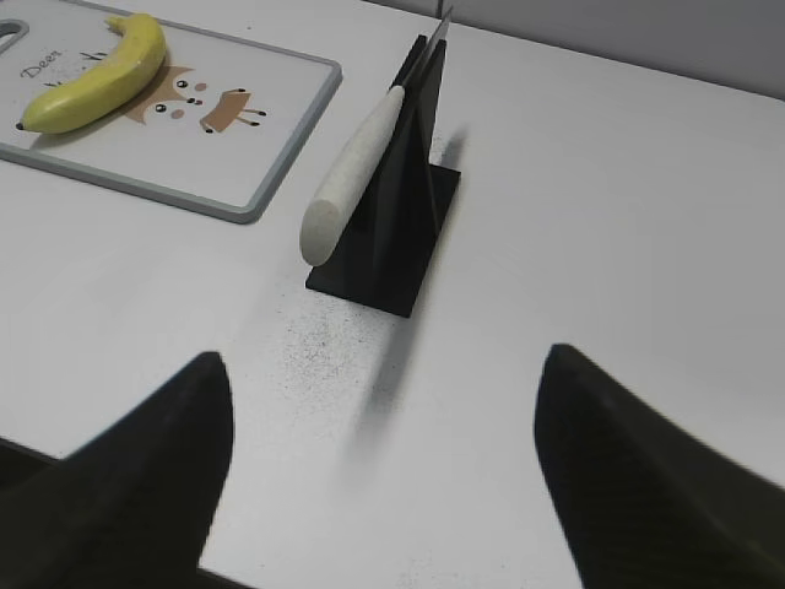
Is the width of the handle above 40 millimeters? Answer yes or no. No.
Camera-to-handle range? 294 millimeters.
